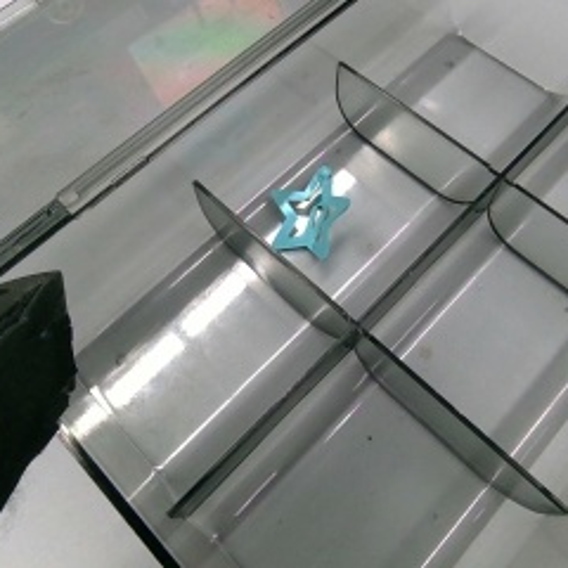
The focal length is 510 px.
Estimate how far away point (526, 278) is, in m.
0.15
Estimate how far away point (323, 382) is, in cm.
14.2
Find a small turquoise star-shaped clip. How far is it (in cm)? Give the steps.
Location: (313, 207)
Edges: (283, 214), (345, 211)
Apparent size = sqrt((345 - 283)^2 + (214 - 211)^2) = 62 px
Actual size: about 1.9 cm
Distance = focal length * actual size / apparent size = 510 * 1.9 / 62 = 15.6 cm
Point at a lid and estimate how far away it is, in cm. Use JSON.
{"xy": [15, 124], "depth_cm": 18.0}
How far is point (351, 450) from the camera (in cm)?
13.5
